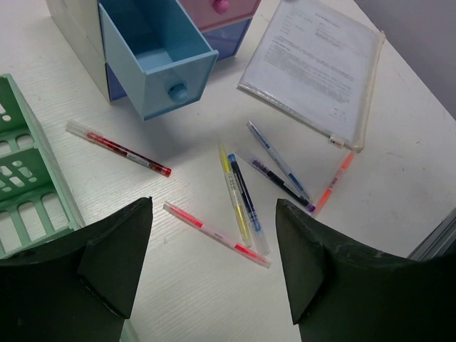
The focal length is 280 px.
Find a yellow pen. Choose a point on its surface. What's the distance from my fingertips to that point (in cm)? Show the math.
Where the fingertips would meet: at (212, 205), depth ~ 14.9 cm
Yellow pen: at (236, 199), depth ~ 37.1 cm
Forward = object depth - fingertip depth = 37.1 - 14.9 = 22.2 cm
Right of the fingertips ~ 2.4 cm
Down from the fingertips ~ 1.8 cm
Straight-line distance = sqrt(forward**2 + right**2 + down**2) = sqrt(22.2**2 + 2.4**2 + 1.8**2) = 22.4 cm
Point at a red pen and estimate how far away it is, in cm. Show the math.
Location: (76, 128)
Opposite edges: (67, 124), (170, 174)
Apparent span = sqrt((170 - 67)**2 + (174 - 124)**2) = 114 px
Physical span ~ 14.1 cm
Depth = focal length * physical span / apparent span = 280 * 14.1 / 114 = 34.6 cm
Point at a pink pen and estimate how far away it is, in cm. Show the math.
Location: (168, 206)
Opposite edges: (163, 204), (269, 266)
Apparent span = sqrt((269 - 163)**2 + (266 - 204)**2) = 123 px
Physical span ~ 15.4 cm
Depth = focal length * physical span / apparent span = 280 * 15.4 / 123 = 35.1 cm
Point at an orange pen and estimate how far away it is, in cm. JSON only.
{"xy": [347, 162], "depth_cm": 45.6}
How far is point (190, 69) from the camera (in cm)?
25.5
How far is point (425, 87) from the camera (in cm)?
60.3
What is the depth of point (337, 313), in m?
0.069
